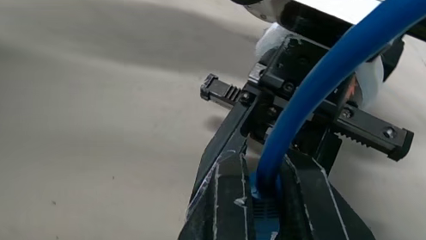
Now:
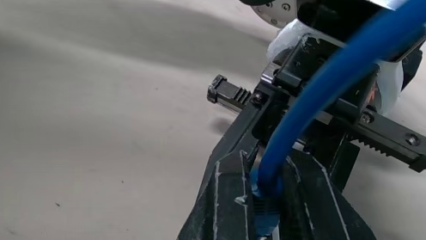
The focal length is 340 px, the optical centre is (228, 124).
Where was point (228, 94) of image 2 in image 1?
[220, 92]
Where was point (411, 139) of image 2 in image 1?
[389, 131]
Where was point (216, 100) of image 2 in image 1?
[208, 97]
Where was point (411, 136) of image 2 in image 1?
[389, 128]
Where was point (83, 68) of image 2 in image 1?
[74, 73]
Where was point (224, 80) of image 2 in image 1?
[215, 79]
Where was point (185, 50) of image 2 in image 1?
[172, 50]
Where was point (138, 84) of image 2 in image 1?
[130, 87]
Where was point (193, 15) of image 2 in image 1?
[177, 13]
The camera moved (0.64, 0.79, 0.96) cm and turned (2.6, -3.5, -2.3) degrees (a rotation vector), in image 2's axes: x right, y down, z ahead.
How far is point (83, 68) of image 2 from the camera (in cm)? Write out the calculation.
Same point in image 1: (74, 73)
Lens distortion: small
Corrected for the turn = (74, 73) rotated by (-2.6, 3.5, 2.3) degrees = (101, 84)
Parallax in x = 101 - 83 = 18 px
Pixels from centre = 101 - 228 = -127 px
Depth = (focal length * move right - pixels from centre * move ahead) / parallax = (340 * 0.64 - (-127) * 0.96) / 18 = (217.6 - (-121.92)) / 18 = 339.52 / 18 = 18.9 cm
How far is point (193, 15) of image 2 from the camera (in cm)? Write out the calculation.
Same point in image 1: (177, 13)
Lens distortion: small
Corrected for the turn = (177, 13) rotated by (-2.6, 3.5, 2.3) degrees = (203, 29)
Parallax in y = 29 - 15 = 14 px
Pixels from centre = 29 - 124 = -95 px
Depth = (focal length * move down - pixels from centre * move ahead) / parallax = (340 * 0.79 - (-95) * 0.96) / 14 = (268.6 - (-91.2)) / 14 = 359.8 / 14 = 25.7 cm
